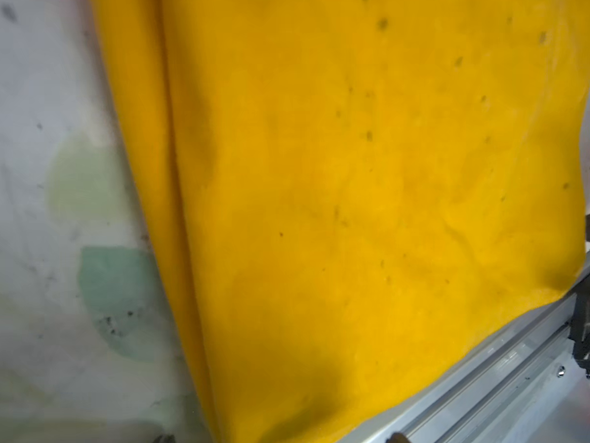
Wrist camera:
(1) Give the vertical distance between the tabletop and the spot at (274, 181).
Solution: Approx. 16 mm.
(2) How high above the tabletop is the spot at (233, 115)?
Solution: Approx. 16 mm.
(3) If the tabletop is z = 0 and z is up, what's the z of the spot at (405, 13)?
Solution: Approx. 19 mm.
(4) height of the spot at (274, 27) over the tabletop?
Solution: Approx. 17 mm.
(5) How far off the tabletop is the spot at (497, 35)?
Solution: Approx. 22 mm.
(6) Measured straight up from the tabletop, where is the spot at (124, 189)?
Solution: Approx. 0 mm.
